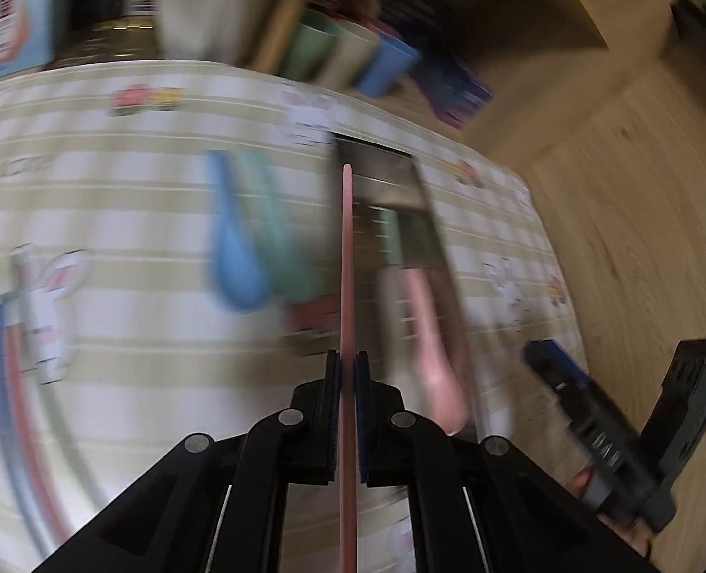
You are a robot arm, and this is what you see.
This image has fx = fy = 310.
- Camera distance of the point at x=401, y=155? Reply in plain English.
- Seen from the camera, the point at x=401, y=155 lies at a depth of 28.2 centimeters.
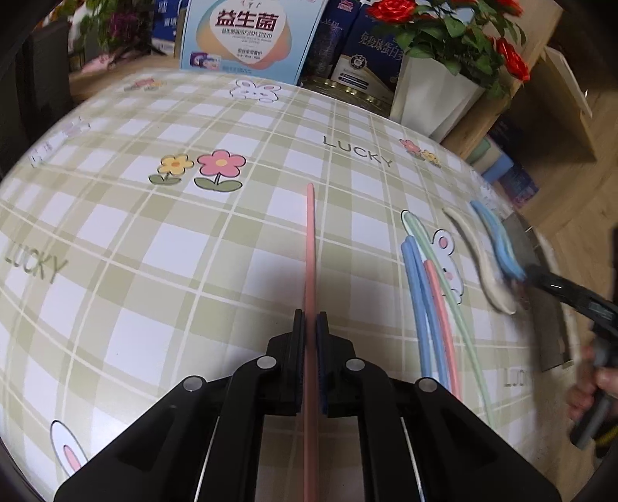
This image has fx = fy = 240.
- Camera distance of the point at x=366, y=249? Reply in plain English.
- Seen from the camera, the point at x=366, y=249 lies at a depth of 17.5 centimeters.
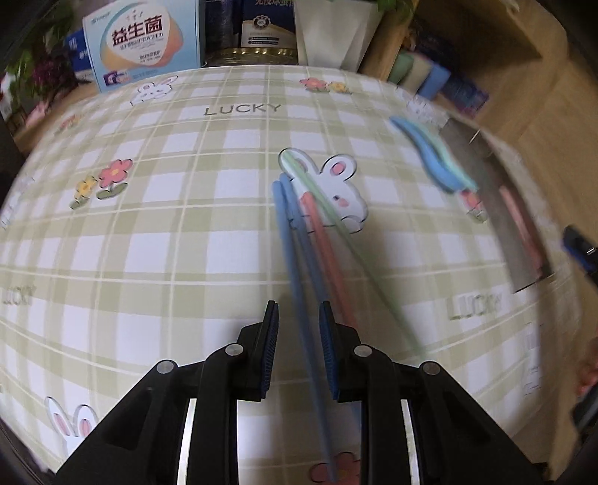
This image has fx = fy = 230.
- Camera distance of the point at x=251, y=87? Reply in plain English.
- Seen from the camera, the point at x=251, y=87 lies at a depth of 26.2 centimeters.
